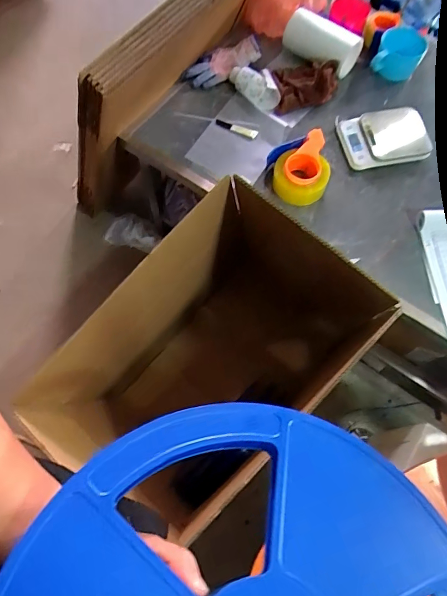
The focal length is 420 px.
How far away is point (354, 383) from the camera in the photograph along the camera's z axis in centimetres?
124.7

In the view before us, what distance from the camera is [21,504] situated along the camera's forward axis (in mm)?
298

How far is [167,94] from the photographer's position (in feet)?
3.429

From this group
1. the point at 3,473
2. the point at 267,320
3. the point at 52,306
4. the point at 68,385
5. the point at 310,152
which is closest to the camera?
the point at 3,473

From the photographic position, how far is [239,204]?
0.800 meters

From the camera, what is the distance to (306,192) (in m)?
0.920

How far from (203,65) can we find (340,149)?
0.406m

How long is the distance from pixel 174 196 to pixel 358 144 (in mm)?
484

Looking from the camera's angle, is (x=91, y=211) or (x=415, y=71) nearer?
(x=415, y=71)

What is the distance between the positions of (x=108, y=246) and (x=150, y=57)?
0.682 metres

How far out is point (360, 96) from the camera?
3.488 ft

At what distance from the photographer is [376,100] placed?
1.071m

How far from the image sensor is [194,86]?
105.8cm

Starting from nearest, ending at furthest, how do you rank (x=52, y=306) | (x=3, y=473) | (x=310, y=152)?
(x=3, y=473), (x=310, y=152), (x=52, y=306)

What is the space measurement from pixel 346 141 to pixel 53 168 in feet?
3.576

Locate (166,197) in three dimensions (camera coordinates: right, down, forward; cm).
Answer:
(-16.1, -28.0, 116.6)

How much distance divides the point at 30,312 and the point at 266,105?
93.9 centimetres

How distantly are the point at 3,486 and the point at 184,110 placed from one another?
942mm

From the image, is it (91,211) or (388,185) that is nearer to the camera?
(388,185)

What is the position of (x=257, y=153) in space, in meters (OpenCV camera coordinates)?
(0.081, -0.342, 0.986)

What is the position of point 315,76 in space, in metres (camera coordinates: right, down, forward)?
(0.222, -0.533, 1.002)

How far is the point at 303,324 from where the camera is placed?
117.7cm
